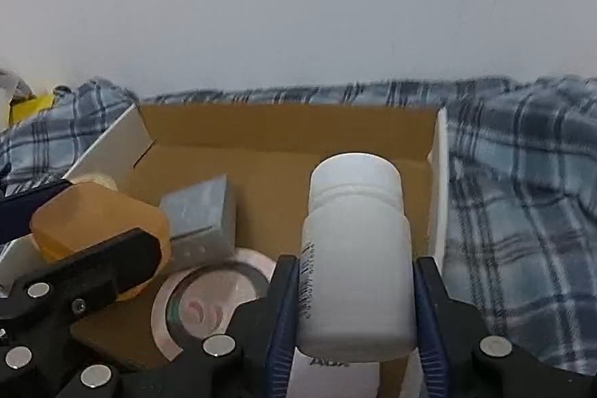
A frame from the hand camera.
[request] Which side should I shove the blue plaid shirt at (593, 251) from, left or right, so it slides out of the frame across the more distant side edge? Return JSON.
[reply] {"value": "right"}
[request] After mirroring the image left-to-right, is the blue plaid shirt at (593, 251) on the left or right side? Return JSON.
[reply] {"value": "left"}
